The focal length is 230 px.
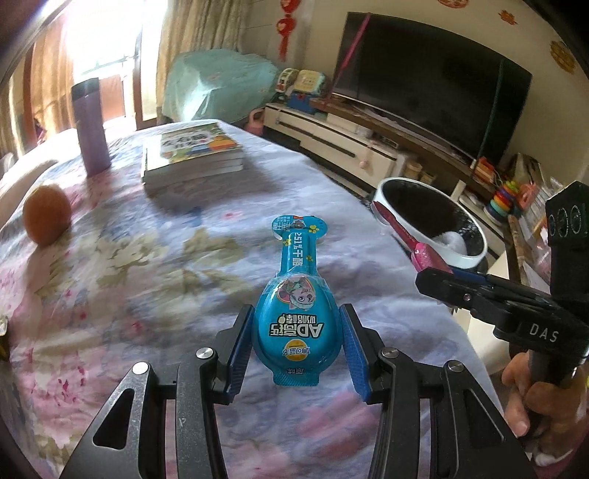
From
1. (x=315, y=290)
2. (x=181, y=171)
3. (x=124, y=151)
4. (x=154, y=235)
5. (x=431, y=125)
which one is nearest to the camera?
(x=315, y=290)

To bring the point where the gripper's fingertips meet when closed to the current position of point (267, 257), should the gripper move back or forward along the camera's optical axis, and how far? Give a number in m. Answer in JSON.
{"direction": "forward", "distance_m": 0.096}

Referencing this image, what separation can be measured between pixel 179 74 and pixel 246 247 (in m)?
2.033

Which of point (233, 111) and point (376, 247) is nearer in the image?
point (376, 247)

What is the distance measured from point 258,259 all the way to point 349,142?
1169 mm

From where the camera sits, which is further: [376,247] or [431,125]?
[431,125]

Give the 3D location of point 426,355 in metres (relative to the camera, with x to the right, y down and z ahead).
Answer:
(0.118, 0.096, 0.171)

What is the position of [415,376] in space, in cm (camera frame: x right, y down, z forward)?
(4.0, 4.3, 6.2)

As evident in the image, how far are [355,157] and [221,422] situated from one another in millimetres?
1297

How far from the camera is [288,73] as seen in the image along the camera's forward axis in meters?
1.325

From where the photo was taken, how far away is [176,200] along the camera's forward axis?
274 mm

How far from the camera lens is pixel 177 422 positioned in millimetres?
43

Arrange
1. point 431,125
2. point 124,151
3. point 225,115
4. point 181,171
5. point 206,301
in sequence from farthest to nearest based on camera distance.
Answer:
point 225,115, point 431,125, point 124,151, point 181,171, point 206,301

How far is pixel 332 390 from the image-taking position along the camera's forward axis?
148 millimetres

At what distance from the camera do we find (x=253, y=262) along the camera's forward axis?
0.219 m

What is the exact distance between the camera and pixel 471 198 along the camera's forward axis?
87.8cm

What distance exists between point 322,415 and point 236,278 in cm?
13.8

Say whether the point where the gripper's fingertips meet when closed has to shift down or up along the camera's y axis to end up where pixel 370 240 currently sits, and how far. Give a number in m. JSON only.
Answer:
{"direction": "up", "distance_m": 0.048}

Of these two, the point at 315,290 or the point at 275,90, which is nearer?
the point at 315,290

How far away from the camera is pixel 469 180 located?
79.9 cm

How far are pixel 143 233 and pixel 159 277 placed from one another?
0.261 ft

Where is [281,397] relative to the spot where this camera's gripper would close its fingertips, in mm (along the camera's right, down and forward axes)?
(-11, 71, 11)

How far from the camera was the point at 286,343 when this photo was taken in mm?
98

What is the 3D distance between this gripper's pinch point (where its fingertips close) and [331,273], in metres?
0.096

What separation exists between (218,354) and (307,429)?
4.22 inches

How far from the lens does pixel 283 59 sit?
1405 millimetres

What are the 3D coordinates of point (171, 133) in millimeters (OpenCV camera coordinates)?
(-259, -241, 371)
